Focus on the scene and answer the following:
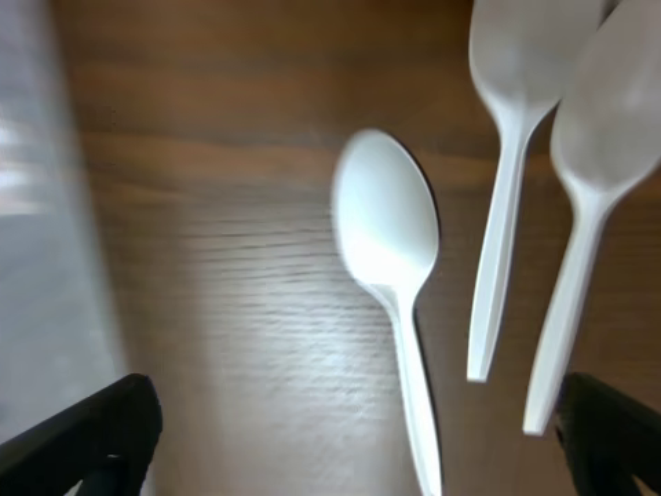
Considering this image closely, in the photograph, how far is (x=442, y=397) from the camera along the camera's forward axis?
0.189m

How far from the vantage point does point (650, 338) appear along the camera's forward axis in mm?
167

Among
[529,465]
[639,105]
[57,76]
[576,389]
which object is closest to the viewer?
[576,389]

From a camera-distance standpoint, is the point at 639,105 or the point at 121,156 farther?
the point at 121,156

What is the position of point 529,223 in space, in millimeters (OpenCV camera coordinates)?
(72, -9, 159)

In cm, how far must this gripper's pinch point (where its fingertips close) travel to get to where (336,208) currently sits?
8.8

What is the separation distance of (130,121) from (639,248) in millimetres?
193

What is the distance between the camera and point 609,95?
5.55 inches

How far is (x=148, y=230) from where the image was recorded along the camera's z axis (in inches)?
7.22

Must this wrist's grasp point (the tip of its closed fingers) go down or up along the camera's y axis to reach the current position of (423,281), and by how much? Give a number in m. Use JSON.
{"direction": "up", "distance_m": 0.021}

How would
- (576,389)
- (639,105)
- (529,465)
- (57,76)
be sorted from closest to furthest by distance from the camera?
(576,389)
(639,105)
(57,76)
(529,465)

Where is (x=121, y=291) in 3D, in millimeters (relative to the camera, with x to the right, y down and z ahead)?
(-89, 19, 195)

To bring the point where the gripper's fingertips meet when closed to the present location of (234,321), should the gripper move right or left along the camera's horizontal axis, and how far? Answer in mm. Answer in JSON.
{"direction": "left", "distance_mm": 44}

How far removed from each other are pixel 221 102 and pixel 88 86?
50 millimetres

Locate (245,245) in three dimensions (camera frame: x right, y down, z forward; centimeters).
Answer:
(-3.3, -0.1, 17.9)

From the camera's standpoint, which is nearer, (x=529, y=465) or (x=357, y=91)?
(x=357, y=91)

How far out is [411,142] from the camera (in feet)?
0.511

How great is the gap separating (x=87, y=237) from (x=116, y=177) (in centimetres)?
3.1

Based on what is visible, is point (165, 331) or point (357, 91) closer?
point (357, 91)

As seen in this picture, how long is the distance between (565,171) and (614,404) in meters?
0.099

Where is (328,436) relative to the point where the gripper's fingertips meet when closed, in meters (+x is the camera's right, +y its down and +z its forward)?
(-0.005, 0.052, 0.111)

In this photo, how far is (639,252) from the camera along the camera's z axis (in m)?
0.156

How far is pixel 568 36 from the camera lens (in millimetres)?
137

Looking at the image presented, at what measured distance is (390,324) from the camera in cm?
18.1

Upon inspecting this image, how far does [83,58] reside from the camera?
0.164 meters

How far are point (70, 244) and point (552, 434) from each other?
8.64 inches
